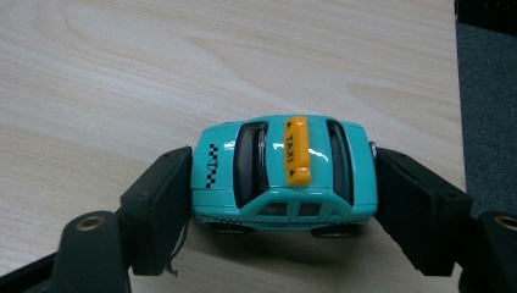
How wide does the hand have to open to take the teal toy taxi at [284, 167]?
A) 3.4 cm B) 5.3 cm
Answer:
A
Before I go further, how long is the teal toy taxi at [284, 167]?
A) 8.1 cm B) 5.4 cm
Answer:
B
